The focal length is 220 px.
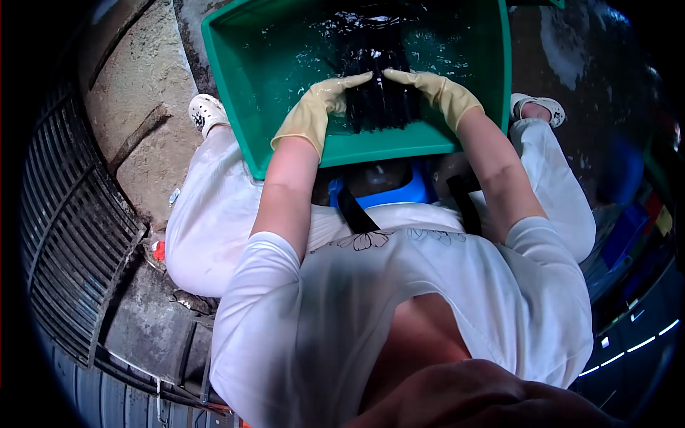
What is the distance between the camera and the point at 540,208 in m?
0.217

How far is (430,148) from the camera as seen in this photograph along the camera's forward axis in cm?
37.5

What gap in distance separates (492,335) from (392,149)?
0.340 m

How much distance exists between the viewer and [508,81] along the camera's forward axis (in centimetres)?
26.1

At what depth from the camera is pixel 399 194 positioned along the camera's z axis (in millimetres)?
551

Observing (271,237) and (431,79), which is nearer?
(271,237)

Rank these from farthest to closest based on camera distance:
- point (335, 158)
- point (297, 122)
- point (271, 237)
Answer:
point (335, 158), point (297, 122), point (271, 237)

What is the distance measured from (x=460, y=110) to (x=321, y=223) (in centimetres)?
32.1

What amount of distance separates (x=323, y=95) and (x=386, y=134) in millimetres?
154

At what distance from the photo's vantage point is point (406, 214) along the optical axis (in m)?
0.330

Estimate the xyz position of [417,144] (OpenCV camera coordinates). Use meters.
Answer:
(0.113, -0.144, 0.382)

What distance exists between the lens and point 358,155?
396mm

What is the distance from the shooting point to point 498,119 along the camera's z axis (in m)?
0.319

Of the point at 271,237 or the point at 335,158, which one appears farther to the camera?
the point at 335,158

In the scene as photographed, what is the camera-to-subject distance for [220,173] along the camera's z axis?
13.61 inches

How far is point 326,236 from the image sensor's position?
0.363m

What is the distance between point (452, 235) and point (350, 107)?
32.2 cm

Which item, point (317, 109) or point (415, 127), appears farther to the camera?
point (415, 127)

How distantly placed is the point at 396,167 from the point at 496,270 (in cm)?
50.5

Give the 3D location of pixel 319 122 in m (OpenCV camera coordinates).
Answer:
(-0.069, -0.180, 0.364)

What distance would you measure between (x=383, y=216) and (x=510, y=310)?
8.56 inches

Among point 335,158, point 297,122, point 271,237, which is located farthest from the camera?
point 335,158

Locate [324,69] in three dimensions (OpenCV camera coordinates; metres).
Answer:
(-0.066, -0.301, 0.356)
